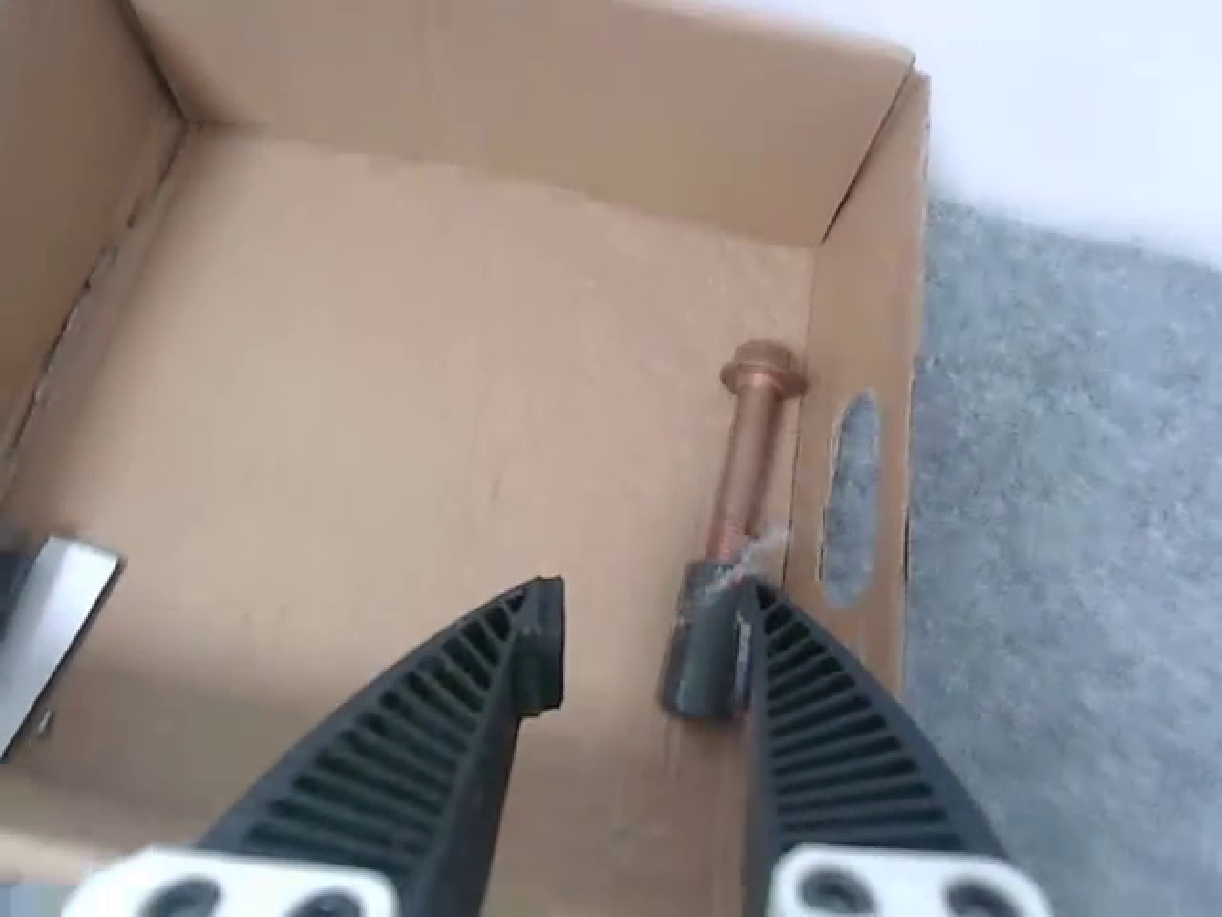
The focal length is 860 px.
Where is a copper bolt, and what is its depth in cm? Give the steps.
Position in the image: (760, 373)
Edges: (750, 536), (765, 340)
Apparent size = sqrt((765 - 750)^2 + (536 - 340)^2) = 197 px
Physical size: about 5.4 cm
Depth = focal length * physical size / apparent size = 860 * 5.4 / 197 = 23.6 cm
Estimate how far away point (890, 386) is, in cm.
17.2
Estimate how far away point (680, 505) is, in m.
0.217
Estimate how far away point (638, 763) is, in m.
0.194
